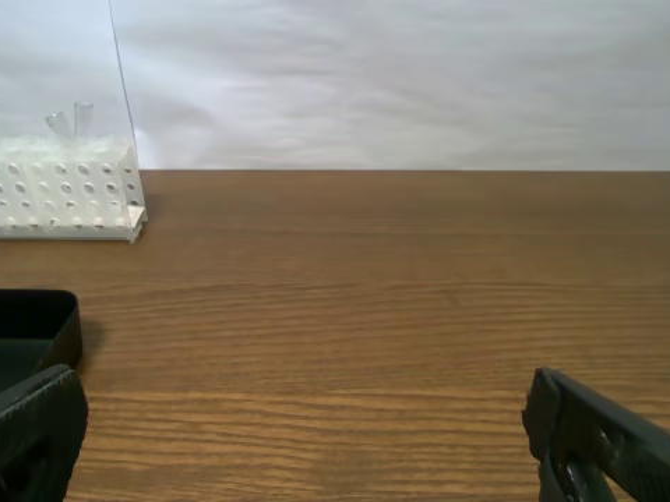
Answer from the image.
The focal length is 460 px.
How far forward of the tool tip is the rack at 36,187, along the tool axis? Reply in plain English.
Moving straight along its axis, the tool tip reaches the level of the rack at 36,187 after 33 centimeters.
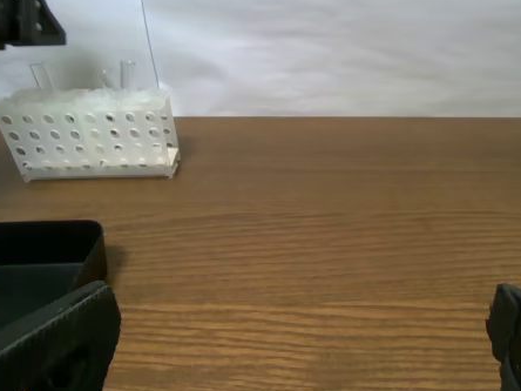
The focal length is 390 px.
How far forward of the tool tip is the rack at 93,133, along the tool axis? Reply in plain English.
Moving straight along its axis, the tool tip reaches the level of the rack at 93,133 after 33 centimeters.
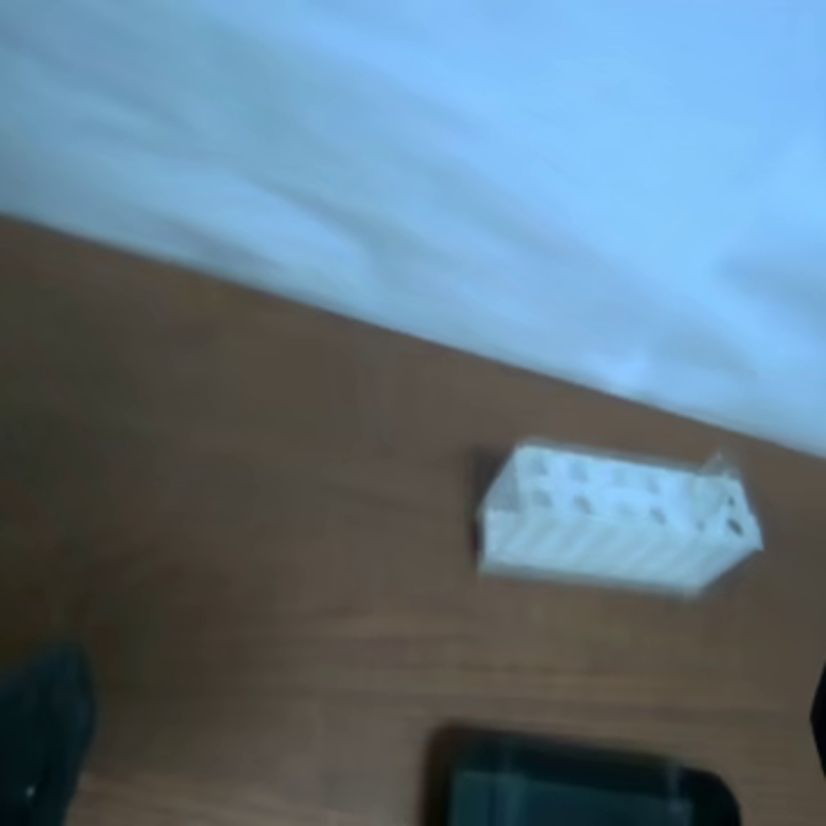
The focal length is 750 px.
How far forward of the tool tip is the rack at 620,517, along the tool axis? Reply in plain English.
Moving straight along its axis, the tool tip reaches the level of the rack at 620,517 after 35 centimeters.
